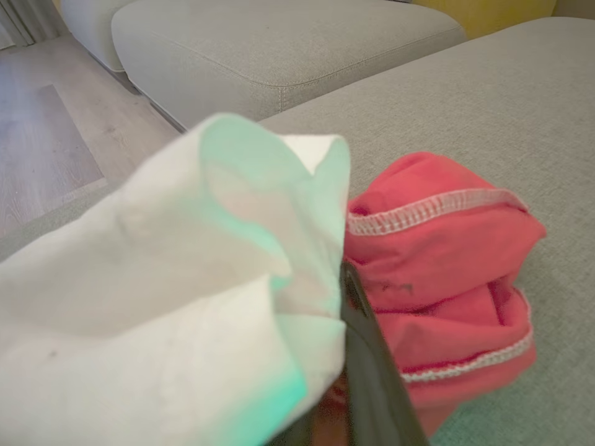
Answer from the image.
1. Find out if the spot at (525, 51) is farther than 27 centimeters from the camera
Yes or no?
yes
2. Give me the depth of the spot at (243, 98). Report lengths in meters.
It's 0.555 meters away.
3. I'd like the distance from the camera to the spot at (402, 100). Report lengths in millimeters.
It's 353 millimeters away.
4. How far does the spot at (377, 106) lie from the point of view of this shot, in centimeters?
It's roughly 35.1 centimeters from the lens.
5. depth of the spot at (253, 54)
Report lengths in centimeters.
Its depth is about 59.9 centimeters.
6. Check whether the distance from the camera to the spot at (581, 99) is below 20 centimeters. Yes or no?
no
